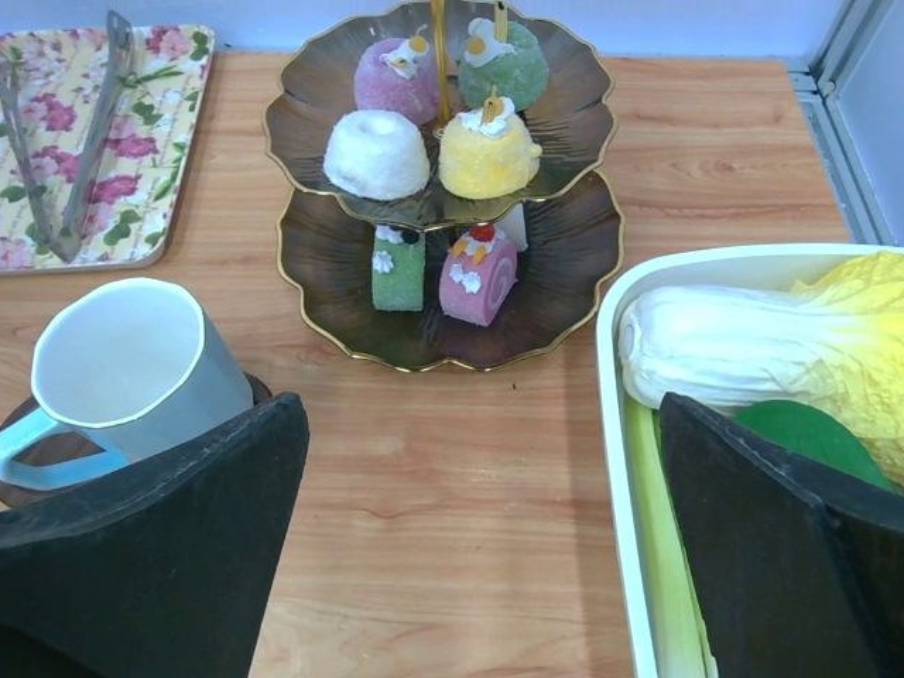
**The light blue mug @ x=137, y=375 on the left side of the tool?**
yes

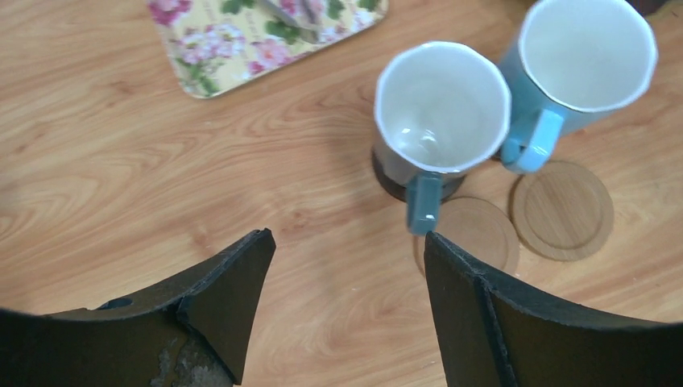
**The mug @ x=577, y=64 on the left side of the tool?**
no

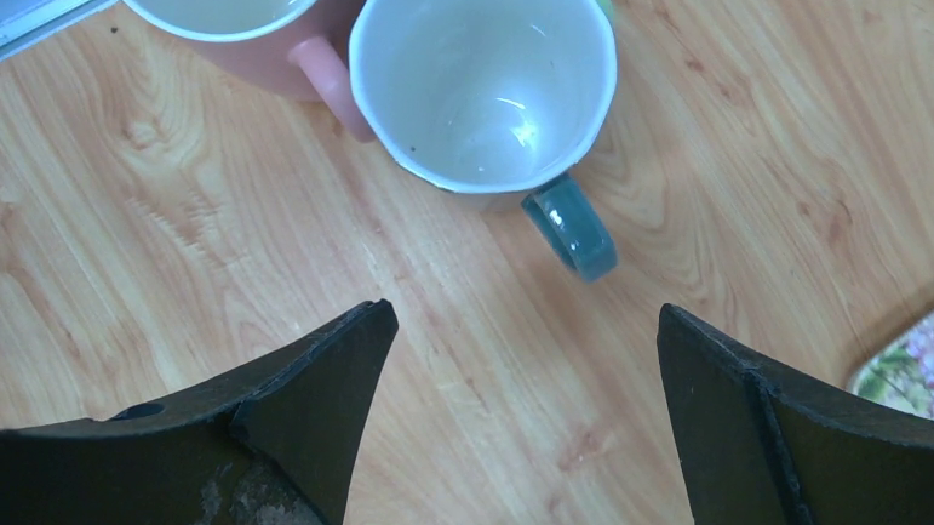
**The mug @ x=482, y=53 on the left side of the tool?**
yes

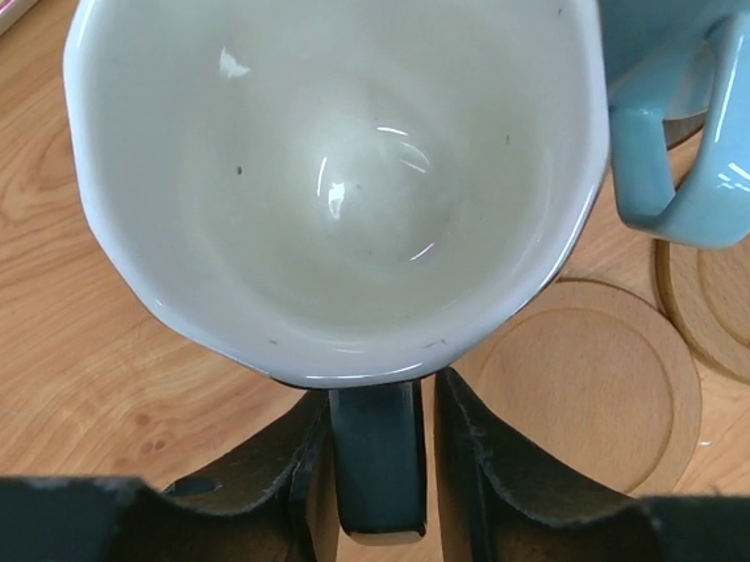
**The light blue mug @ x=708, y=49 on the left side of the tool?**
no

